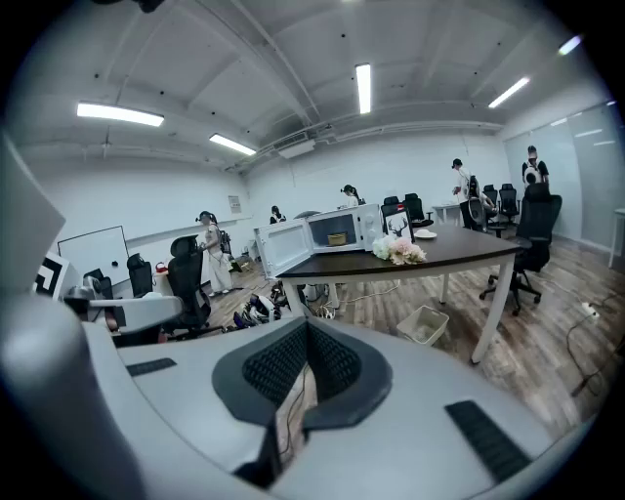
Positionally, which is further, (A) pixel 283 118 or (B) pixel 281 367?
(A) pixel 283 118

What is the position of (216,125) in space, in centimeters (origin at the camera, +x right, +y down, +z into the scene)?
(-216.0, -273.6, 240.7)

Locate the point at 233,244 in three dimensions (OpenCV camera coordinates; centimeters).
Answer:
(-247.6, -7.2, 434.7)

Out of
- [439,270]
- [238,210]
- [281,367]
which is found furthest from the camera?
[238,210]

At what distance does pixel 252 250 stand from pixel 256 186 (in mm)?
2324

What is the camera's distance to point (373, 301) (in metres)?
1.560

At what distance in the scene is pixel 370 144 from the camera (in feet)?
11.120

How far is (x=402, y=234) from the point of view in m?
0.754

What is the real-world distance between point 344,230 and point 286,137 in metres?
3.583

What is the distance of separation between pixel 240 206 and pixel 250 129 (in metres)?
2.484

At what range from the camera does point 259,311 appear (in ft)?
3.945

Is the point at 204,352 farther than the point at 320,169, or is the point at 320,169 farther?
the point at 320,169

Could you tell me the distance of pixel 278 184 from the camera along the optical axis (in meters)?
4.629

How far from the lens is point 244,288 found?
105.82 inches

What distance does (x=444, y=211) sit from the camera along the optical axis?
113.17 inches

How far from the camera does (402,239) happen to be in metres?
0.545

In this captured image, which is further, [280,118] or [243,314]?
[280,118]

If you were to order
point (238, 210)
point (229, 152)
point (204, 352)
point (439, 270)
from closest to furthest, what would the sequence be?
point (204, 352) → point (439, 270) → point (229, 152) → point (238, 210)

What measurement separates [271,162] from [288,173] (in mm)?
786

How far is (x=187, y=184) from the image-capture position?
116.78 inches

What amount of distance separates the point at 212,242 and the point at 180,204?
5.861 ft

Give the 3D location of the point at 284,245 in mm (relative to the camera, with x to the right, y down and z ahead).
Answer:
(-146, -7, 773)

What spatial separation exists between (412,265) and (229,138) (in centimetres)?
366.1
